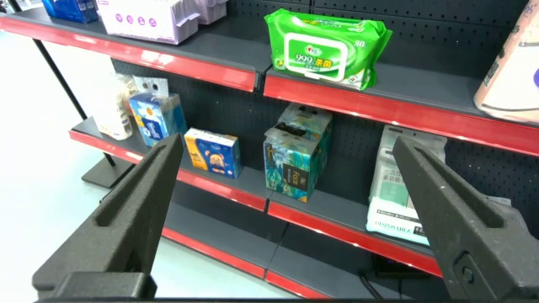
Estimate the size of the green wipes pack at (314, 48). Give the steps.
Real size ~ 18.8 cm
Edge pixels: (270, 43), (379, 56)
Apparent size = sqrt((379 - 270)**2 + (56 - 43)**2) = 110 px
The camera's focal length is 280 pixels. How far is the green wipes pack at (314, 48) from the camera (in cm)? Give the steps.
Distance from the camera = focal length * real size / apparent size = 280 * 18.8 / 110 = 47.9 cm
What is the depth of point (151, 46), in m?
0.610
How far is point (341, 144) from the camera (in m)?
0.873
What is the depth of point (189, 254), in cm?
107.7
